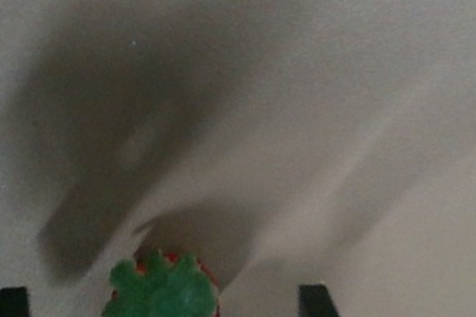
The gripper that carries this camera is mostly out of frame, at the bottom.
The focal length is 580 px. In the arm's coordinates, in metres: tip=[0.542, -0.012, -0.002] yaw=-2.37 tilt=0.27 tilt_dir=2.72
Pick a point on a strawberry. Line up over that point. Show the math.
Strawberry: pixel (160, 314)
Where the gripper would land: (164, 304)
Error right in the image ≈ -0.001 m
Error up in the image ≈ 0.011 m
Image right, in the arm's axes = (cos(yaw), sin(yaw)) = (cos(-2.37), sin(-2.37)) = (-0.717, -0.697)
Image up, in the arm's axes = (-sin(yaw), cos(yaw)) = (0.697, -0.717)
Move = error right * image right + error up * image up = -0.001 * (-0.717, -0.697) + 0.011 * (0.697, -0.717) = (0.008, -0.007) m
New position = tip + move = (0.542, -0.012) + (0.008, -0.007) = (0.550, -0.019) m
Length of the move = sqrt(0.008^2 + (-0.007)^2) = 0.011 m
Lined up already (within 0.02 m)? 0.011 < 0.02, so yes
